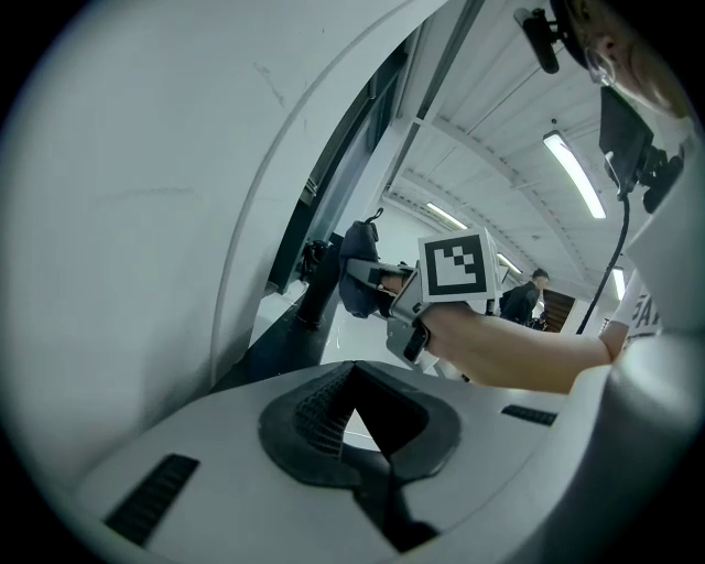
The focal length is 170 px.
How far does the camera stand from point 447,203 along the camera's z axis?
336.0 centimetres

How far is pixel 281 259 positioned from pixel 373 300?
0.934 metres

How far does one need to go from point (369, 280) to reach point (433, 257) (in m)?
0.084

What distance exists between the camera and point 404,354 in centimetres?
17.7

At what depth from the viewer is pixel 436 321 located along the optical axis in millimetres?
142

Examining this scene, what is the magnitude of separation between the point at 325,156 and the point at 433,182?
341.1 centimetres

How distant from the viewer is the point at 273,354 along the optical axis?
19.9 cm

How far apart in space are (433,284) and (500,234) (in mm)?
5270

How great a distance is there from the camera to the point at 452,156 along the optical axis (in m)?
2.144

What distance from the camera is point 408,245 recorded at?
4.391 meters

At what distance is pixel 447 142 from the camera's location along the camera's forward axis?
6.184 feet

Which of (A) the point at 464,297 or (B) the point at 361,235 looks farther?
(B) the point at 361,235

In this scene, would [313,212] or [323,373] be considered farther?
[313,212]

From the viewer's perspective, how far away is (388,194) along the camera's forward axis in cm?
421.6

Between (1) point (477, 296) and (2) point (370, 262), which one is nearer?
(1) point (477, 296)

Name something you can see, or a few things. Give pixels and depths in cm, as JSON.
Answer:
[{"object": "cloth", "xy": [355, 281], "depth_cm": 23.6}, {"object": "faucet", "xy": [317, 290], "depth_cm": 29.3}]

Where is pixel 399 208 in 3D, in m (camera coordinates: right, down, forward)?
(1.280, -1.972, 4.255)

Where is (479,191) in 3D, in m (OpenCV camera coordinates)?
(2.490, -1.757, 2.553)
